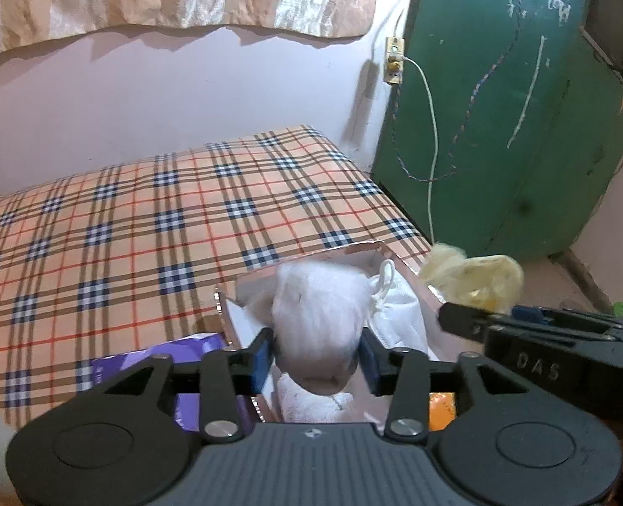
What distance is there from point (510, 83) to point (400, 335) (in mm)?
682

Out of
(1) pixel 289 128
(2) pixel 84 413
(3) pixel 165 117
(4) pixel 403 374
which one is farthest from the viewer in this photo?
(3) pixel 165 117

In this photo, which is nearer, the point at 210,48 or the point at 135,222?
the point at 135,222

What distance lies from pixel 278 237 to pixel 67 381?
28.0 centimetres

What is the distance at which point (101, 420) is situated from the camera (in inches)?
2.09

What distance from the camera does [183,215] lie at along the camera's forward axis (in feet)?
1.231

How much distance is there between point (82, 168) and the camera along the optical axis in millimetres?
764

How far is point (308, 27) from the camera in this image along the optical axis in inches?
29.27

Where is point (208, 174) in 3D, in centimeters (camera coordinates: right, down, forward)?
(-15.4, -11.7, 44.3)

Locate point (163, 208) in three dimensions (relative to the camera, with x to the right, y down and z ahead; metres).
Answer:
(-0.194, -0.060, 0.379)

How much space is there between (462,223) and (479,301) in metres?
0.738

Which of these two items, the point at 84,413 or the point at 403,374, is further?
the point at 403,374

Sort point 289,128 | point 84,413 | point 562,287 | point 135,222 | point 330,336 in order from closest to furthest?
1. point 84,413
2. point 330,336
3. point 135,222
4. point 289,128
5. point 562,287

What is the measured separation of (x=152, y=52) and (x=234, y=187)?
1.957ft

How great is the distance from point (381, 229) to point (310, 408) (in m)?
0.271

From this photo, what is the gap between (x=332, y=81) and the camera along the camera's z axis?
91.7 cm

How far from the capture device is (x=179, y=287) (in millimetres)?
299

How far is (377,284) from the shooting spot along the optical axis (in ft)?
0.906

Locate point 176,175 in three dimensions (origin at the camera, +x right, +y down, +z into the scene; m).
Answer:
(-0.202, -0.117, 0.431)

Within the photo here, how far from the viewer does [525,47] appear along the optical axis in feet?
1.544

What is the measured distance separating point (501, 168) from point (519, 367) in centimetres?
72.0

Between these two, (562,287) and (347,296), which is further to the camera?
(562,287)

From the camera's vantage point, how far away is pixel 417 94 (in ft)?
2.783
